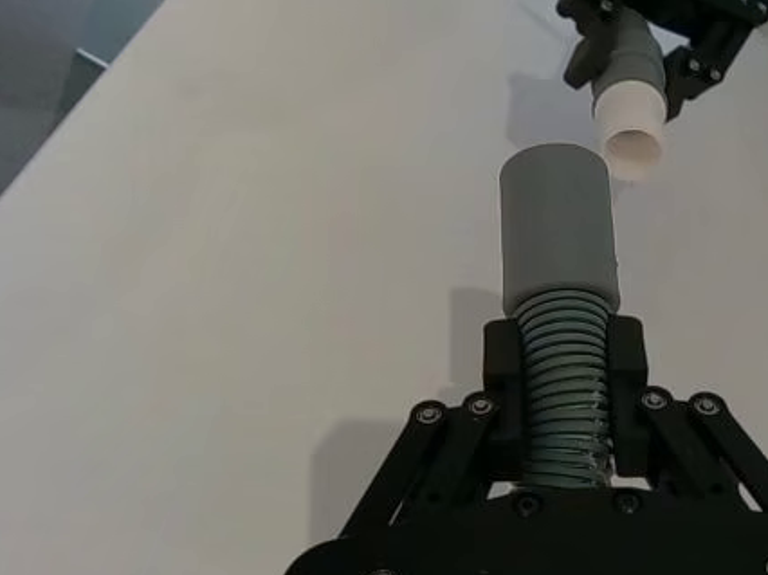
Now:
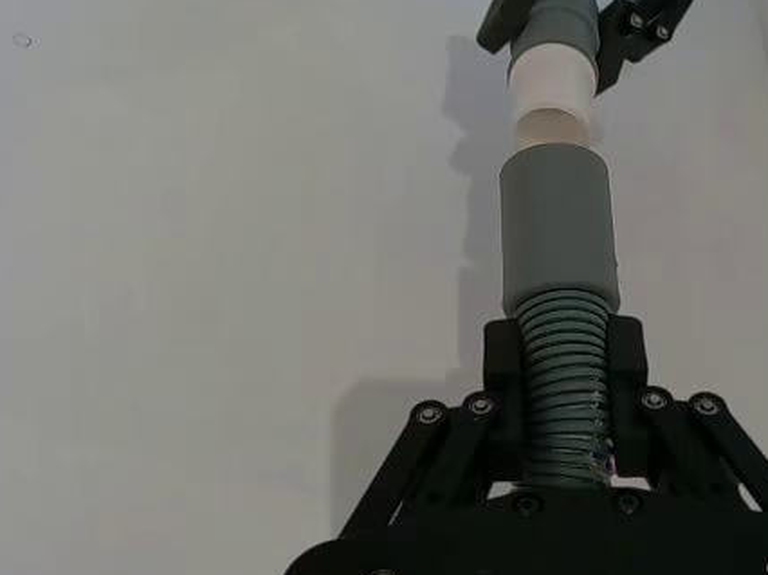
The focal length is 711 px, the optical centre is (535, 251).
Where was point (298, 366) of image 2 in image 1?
[405, 369]
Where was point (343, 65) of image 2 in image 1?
[435, 109]
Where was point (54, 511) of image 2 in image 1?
[222, 473]
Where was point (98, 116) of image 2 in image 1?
[244, 145]
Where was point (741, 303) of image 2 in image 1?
out of view
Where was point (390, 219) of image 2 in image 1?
[476, 245]
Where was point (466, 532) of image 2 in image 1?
on the gripper
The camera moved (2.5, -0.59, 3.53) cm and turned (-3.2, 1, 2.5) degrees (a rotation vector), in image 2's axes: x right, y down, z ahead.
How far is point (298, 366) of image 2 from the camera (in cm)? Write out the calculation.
In image 1: (405, 369)
Lens distortion: small
With the camera's turn undone = (405, 369) rotated by (3.2, -1, -2.5) degrees = (398, 335)
Parallax in x = 398 - 298 = 100 px
Pixels from centre = 398 - 535 = -137 px
Depth = (focal length * move right - pixels from centre * move ahead) / parallax = (711 * 2.5 - (-137) * 3.53) / 100 = (1777.5 - (-483.61)) / 100 = 2261.11 / 100 = 22.6 cm
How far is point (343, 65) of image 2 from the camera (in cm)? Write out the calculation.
In image 1: (435, 109)
Lens distortion: small
With the camera's turn undone = (435, 109) rotated by (3.2, -1, -2.5) degrees = (414, 72)
Parallax in x = 414 - 343 = 71 px
Pixels from centre = 414 - 535 = -121 px
Depth = (focal length * move right - pixels from centre * move ahead) / parallax = (711 * 2.5 - (-121) * 3.53) / 71 = (1777.5 - (-427.13)) / 71 = 2204.63 / 71 = 31.1 cm
